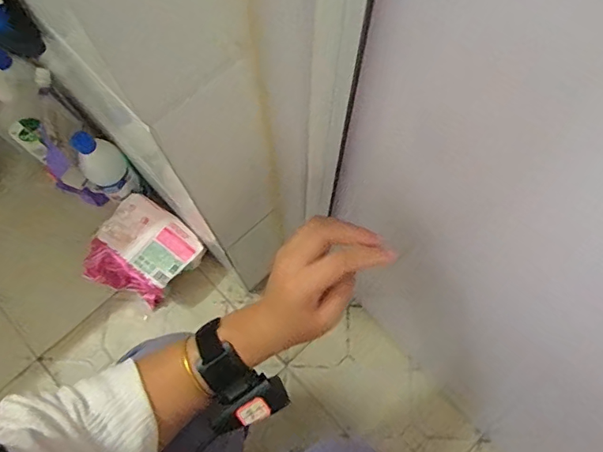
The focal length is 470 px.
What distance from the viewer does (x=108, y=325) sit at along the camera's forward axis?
2.804 feet

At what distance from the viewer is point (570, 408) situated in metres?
0.739

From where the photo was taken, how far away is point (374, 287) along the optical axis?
84.7cm

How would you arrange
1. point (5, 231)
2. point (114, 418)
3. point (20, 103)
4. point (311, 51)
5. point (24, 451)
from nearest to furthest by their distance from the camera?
point (311, 51) → point (24, 451) → point (114, 418) → point (20, 103) → point (5, 231)

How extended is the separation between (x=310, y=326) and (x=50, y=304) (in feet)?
2.540

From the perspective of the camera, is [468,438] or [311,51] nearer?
[311,51]

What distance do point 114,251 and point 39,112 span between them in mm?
249

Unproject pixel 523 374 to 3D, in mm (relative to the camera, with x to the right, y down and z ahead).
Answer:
(367, 246, 779)

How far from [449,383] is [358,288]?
21.7cm

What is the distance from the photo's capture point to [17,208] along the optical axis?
3.063 feet

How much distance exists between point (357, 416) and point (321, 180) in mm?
501

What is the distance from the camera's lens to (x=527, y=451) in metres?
0.760

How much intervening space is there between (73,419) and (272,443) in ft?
1.498

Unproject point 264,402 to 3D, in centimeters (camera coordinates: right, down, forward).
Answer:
(-3.4, 16.1, 42.9)

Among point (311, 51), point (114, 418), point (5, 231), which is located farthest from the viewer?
point (5, 231)

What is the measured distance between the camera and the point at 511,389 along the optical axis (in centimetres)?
78.2

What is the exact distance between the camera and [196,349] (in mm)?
424

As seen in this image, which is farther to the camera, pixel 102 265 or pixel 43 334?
pixel 43 334

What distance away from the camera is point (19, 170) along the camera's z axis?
90.9 centimetres

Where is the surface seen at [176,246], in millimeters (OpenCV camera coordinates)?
(-213, 34, 804)

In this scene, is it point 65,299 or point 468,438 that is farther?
point 65,299

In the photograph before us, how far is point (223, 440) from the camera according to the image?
0.504m

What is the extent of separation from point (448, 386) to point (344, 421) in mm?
184
